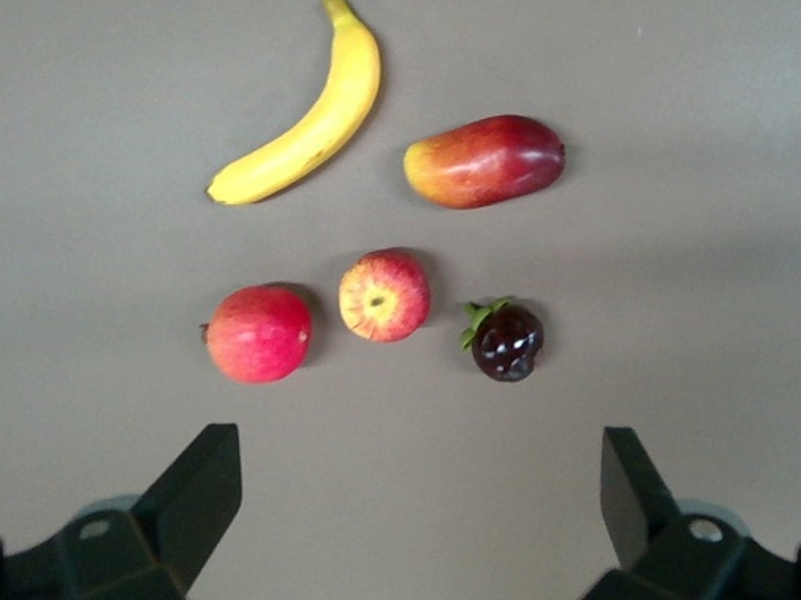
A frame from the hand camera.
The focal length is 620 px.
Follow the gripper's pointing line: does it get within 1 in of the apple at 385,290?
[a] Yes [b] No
[b]
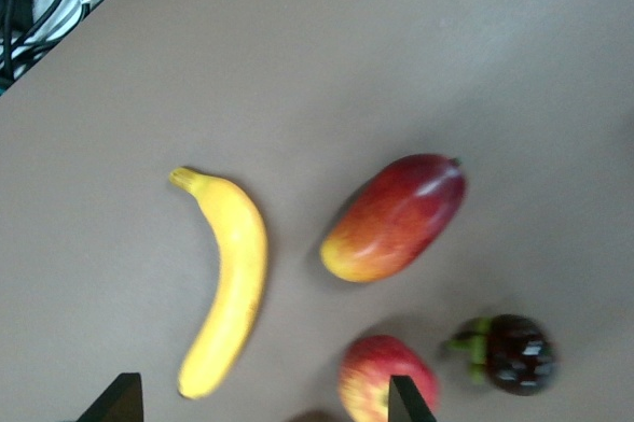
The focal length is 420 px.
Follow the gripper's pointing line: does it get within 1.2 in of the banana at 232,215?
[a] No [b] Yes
[a]
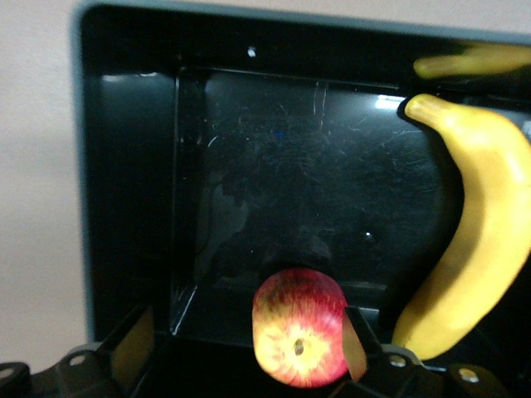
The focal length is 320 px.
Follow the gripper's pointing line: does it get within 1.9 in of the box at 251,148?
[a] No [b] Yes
[a]
